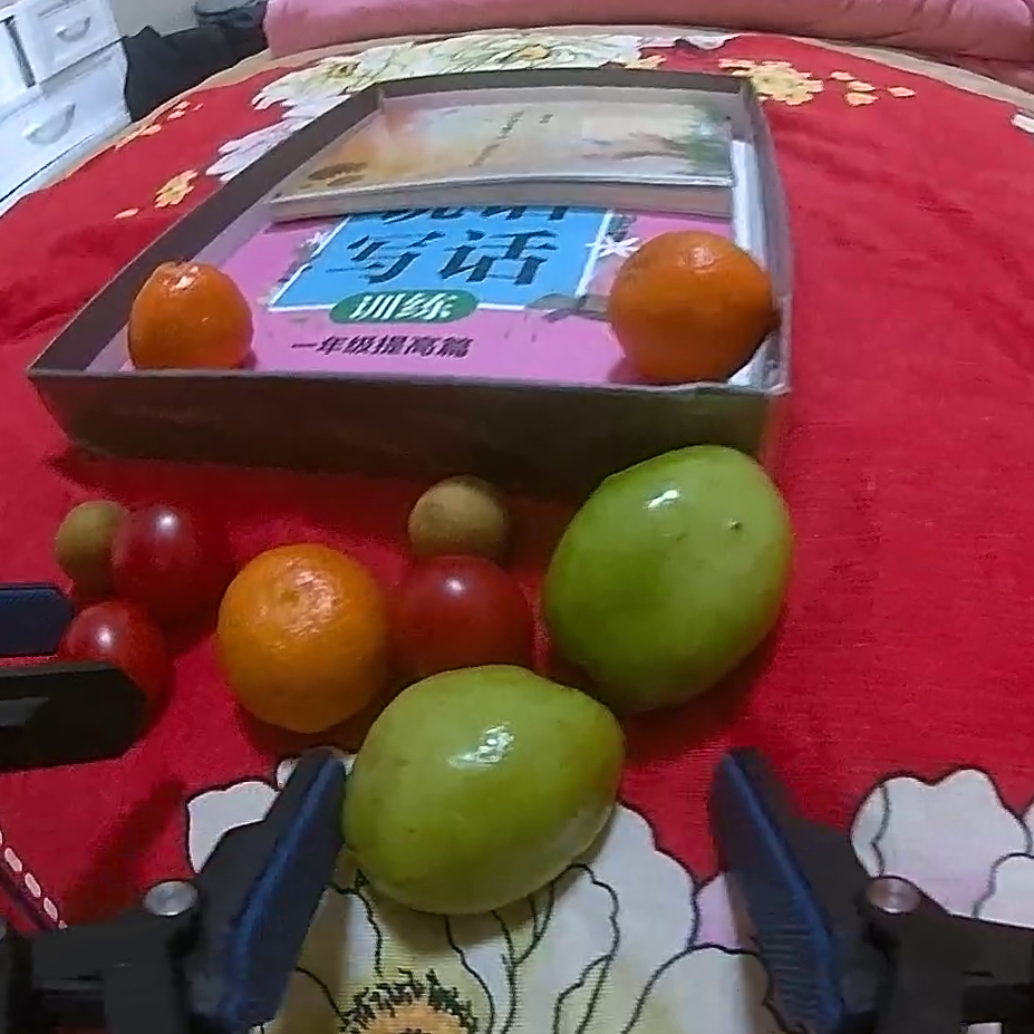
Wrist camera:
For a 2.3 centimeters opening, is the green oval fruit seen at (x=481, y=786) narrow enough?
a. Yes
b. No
b.
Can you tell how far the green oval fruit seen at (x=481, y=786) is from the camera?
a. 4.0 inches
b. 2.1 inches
a.
